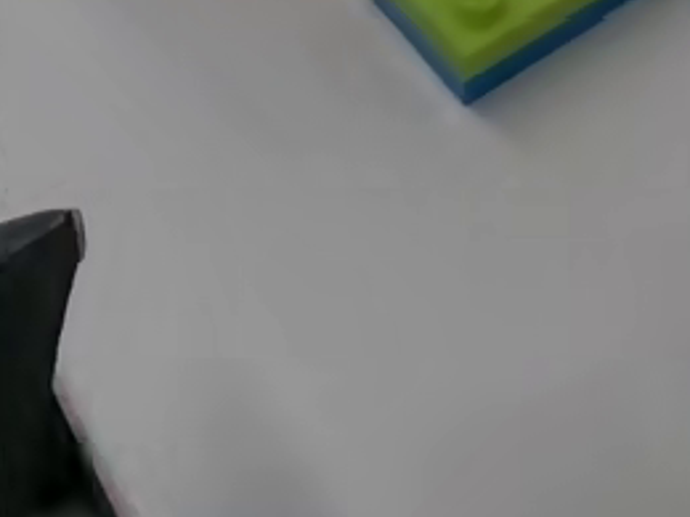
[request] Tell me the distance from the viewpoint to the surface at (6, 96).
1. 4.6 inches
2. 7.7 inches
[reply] 2
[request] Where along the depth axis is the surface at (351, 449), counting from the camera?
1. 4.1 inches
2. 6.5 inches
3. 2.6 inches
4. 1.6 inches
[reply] 2
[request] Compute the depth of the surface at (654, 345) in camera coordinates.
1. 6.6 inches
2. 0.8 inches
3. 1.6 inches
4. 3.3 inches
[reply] 1
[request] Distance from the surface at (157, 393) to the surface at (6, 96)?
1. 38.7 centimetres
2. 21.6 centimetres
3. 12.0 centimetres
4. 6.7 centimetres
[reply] 4
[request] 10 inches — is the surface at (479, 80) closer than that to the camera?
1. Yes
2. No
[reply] 1
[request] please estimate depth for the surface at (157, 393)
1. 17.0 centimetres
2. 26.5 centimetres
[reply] 1
